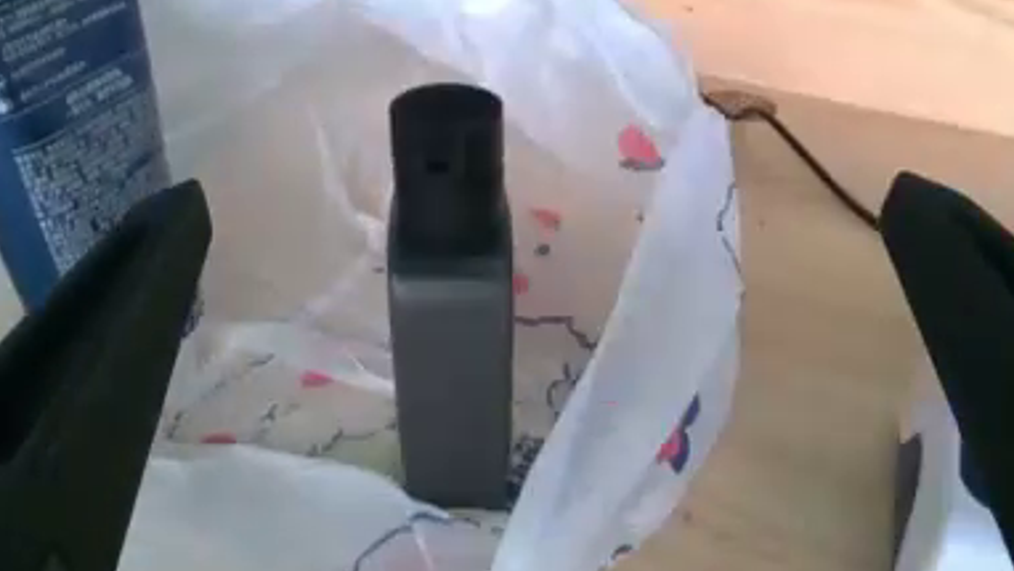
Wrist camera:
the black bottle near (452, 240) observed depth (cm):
25.4
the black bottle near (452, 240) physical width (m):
0.035
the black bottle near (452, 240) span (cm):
14.0
